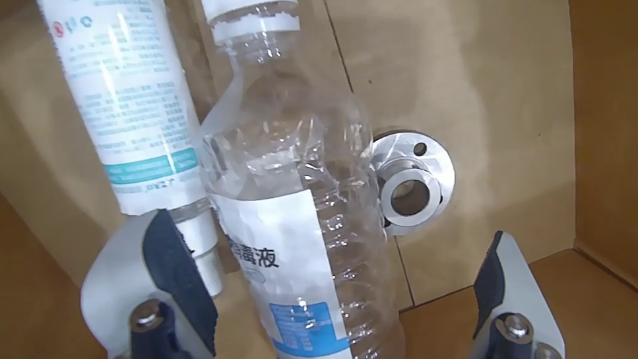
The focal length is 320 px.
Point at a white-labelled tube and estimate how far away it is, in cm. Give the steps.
Position in the image: (119, 86)
Edge pixels: (90, 137), (192, 100)
Size in pixels = √((192 − 90)² + (137 − 100)²) = 109 px
True size ≈ 4.3 cm
Depth = focal length × true size ÷ size in pixels = 320 × 4.3 ÷ 109 = 12.6 cm
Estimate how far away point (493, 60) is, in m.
0.15
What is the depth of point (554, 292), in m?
0.17
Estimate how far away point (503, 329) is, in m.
0.08
